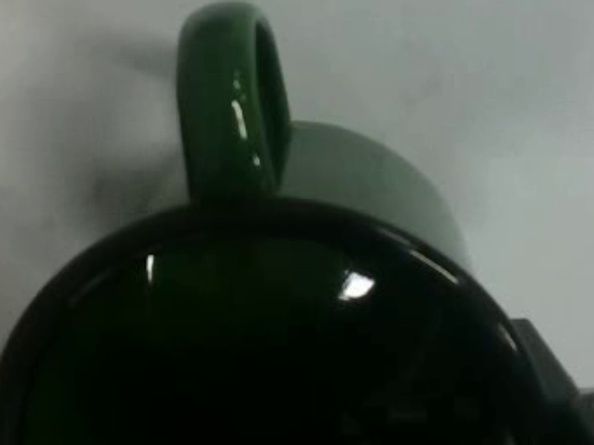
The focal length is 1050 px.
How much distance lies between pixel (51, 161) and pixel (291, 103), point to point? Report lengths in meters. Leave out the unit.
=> 0.060
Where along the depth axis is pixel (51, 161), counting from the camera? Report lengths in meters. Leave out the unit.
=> 0.255
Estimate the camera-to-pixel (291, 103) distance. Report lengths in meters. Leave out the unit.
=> 0.252
